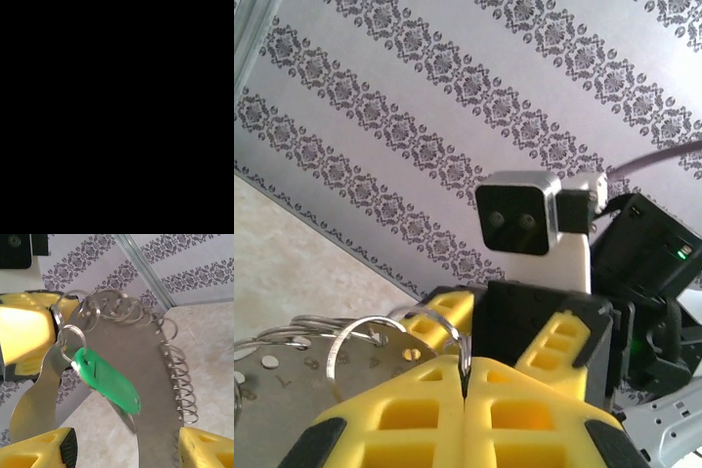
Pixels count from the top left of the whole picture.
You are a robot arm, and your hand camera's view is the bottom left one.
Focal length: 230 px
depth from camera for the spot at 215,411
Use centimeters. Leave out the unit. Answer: 39.1
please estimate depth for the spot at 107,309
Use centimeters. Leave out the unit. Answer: 12.5
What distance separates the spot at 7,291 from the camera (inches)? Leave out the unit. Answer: 7.3
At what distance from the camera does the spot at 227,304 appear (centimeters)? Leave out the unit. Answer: 62.0
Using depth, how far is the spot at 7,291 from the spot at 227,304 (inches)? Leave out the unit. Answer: 23.3
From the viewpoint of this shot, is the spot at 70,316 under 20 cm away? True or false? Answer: True
